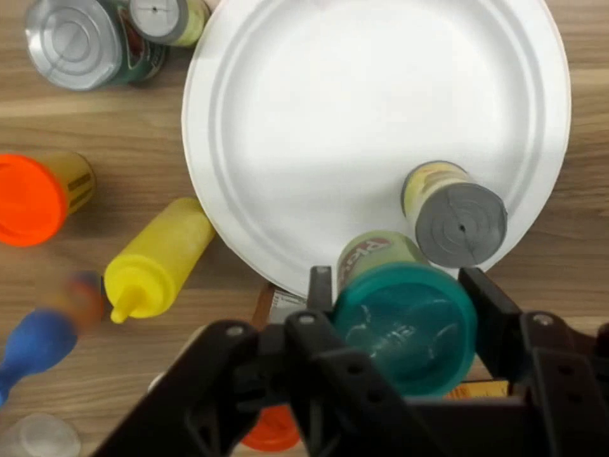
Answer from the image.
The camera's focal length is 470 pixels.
sensor-to-point at [28, 378] distance (centimetres) ... 36
the point at [402, 42] vs the point at [129, 202] closest ... point at [402, 42]
spatial distance the point at [421, 127] to the point at [129, 202] (centimetres) ... 19
